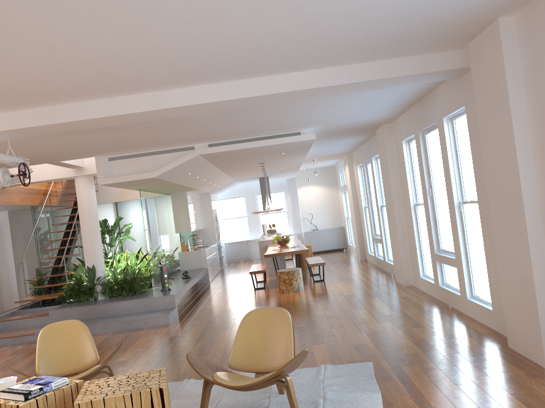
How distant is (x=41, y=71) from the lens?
4.11 meters

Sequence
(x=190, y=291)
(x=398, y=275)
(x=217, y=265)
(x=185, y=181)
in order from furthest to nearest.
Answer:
(x=217, y=265) → (x=190, y=291) → (x=185, y=181) → (x=398, y=275)

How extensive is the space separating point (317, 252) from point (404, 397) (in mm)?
13615

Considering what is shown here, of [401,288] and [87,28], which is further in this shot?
[401,288]

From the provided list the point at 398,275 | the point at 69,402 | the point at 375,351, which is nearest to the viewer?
the point at 69,402

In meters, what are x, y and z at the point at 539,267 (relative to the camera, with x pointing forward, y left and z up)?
(4.33, -2.11, -0.50)

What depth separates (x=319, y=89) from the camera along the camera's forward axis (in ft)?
17.3

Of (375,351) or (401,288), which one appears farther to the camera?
(401,288)

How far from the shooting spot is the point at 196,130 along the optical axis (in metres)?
7.16

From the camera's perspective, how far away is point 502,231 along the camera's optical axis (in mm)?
4816

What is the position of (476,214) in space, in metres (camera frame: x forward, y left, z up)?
(5.94, -2.21, -0.11)

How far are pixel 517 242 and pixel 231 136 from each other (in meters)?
4.64

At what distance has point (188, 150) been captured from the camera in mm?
8521

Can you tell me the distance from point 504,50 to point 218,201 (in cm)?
1381

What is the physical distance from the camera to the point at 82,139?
266 inches

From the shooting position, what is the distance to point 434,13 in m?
4.04

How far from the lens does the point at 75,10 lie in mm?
3097

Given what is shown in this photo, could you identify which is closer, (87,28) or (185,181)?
(87,28)

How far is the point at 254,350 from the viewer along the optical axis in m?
4.29

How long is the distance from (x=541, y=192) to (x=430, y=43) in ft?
5.23

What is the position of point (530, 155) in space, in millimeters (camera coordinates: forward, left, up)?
(4343, -2037, 385)

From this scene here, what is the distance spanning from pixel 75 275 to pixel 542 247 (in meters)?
7.89

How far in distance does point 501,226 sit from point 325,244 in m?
12.5
